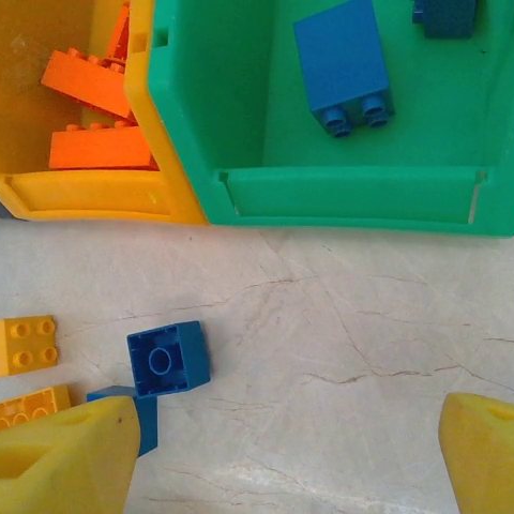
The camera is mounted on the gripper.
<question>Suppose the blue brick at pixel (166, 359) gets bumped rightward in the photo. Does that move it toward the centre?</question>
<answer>Yes</answer>
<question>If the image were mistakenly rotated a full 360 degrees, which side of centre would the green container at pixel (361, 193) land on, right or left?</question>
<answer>Right</answer>
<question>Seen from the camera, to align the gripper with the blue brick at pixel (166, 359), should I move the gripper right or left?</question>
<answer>Left</answer>
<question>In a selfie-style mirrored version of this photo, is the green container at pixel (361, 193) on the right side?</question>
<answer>No</answer>
